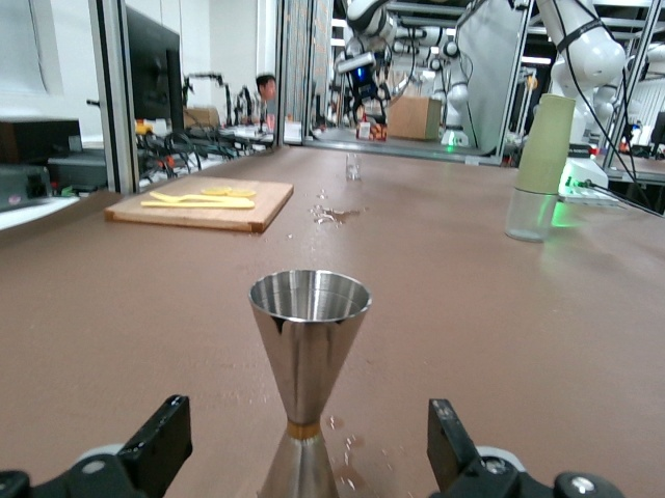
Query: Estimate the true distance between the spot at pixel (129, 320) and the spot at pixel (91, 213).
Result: Measured point to point, the spot at pixel (129, 320) and the spot at pixel (91, 213) are 36.8 centimeters apart.
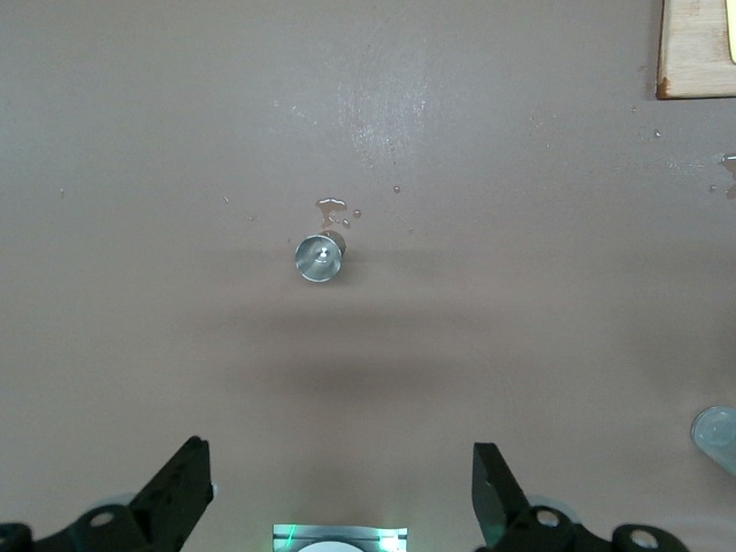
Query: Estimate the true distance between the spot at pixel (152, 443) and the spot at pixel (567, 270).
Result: Measured point to point, the spot at pixel (152, 443) and the spot at pixel (567, 270) are 61.5 centimeters apart.
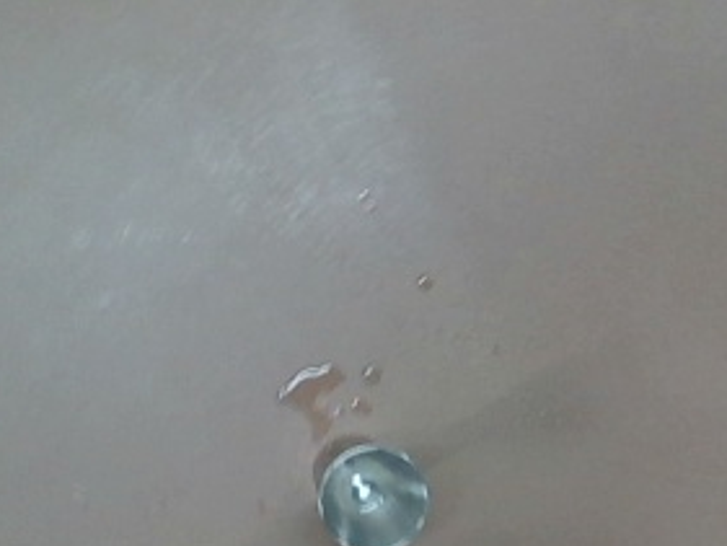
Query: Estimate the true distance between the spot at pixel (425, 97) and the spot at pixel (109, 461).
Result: Measured point to point, the spot at pixel (425, 97) and the spot at pixel (109, 461) are 25.9 centimeters apart.
